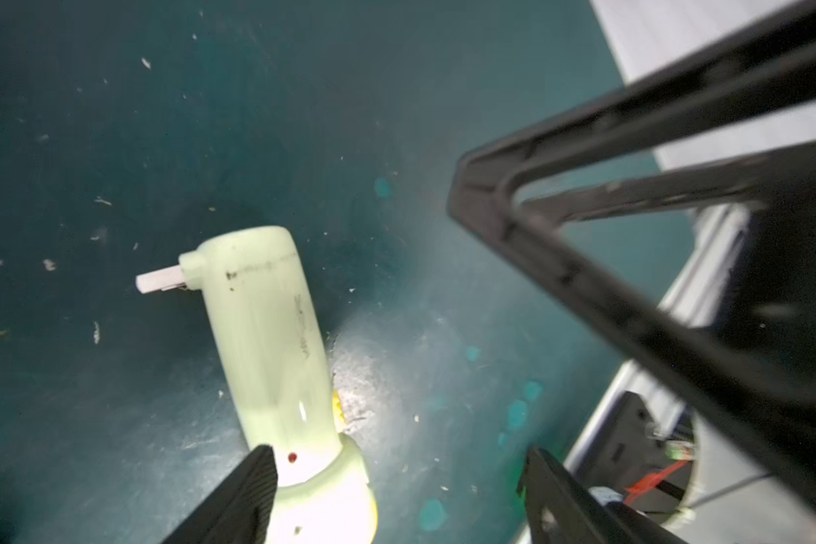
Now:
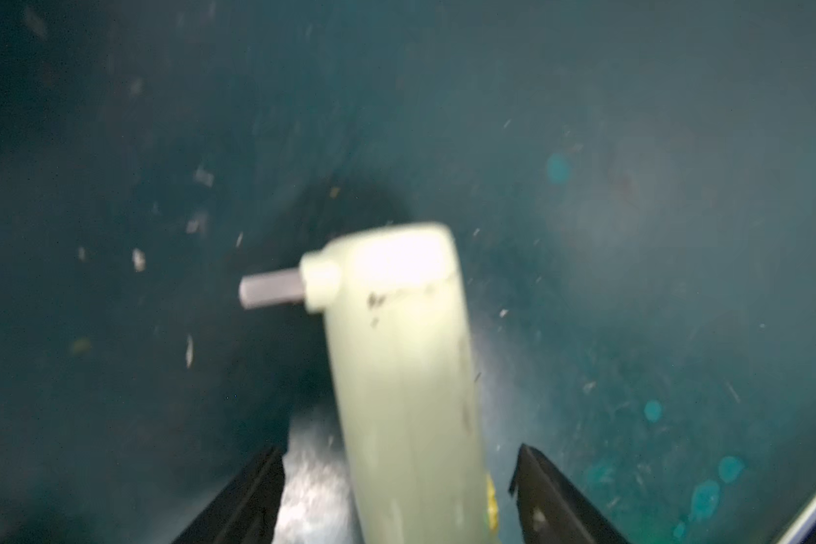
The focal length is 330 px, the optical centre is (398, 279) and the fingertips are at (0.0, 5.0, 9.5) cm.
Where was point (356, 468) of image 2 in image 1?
[235, 393]
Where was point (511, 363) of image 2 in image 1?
[361, 326]
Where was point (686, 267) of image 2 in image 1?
[484, 252]
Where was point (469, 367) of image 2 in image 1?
[306, 315]
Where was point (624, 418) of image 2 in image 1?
[451, 360]
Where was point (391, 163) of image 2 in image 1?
[256, 187]
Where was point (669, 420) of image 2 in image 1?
[485, 359]
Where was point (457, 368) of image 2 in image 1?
[295, 314]
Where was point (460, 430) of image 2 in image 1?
[300, 354]
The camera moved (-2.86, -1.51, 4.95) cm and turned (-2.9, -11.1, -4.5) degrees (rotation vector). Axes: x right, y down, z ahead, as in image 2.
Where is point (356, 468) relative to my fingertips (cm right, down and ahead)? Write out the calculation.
In image 1: (235, 393)
Lens distortion: small
Corrected for the turn = (235, 393) rotated by (2.9, 11.1, 4.5) degrees = (303, 358)
Shift in y = 358 − 468 = -110 px
Pixels from centre = 358 − 279 = 79 px
Depth = (focal length × move down − pixels from centre × move ahead) ÷ shift = (330 × (-1.51) − 79 × 4.95) ÷ (-110) = (-498.3 − 391.05) ÷ (-110) = -889.35 ÷ (-110) = 8.1 cm
Right of the camera ≈ -1.0 cm
Down from the camera ≈ 4.3 cm
Offset = (right, down, depth) − fingertips = (-1.0, 4.3, 8.1) − (0.0, 5.0, 9.5) = (-1.0, -0.7, -1.4) cm
Would the fingertips close on that exact spot? maybe
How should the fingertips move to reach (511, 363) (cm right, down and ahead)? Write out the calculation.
In image 1: (361, 326)
Lens distortion: small
Corrected for the turn = (361, 326) rotated by (2.9, 11.1, 4.5) degrees = (422, 308)
Shift in x = 422 − 511 = -89 px
Pixels from centre = 422 − 398 = 24 px
Depth = (focal length × move right − pixels from centre × move ahead) ÷ shift = (330 × (-2.86) − 24 × 4.95) ÷ (-89) = (-943.8 − 118.8) ÷ (-89) = -1062.6 ÷ (-89) = 11.9 cm
Right of the camera ≈ 4.1 cm
Down from the camera ≈ 2.8 cm
Offset = (right, down, depth) − fingertips = (4.1, 2.8, 11.9) − (0.0, 5.0, 9.5) = (4.1, -2.2, 2.4) cm
Would the fingertips close on that exact spot? no
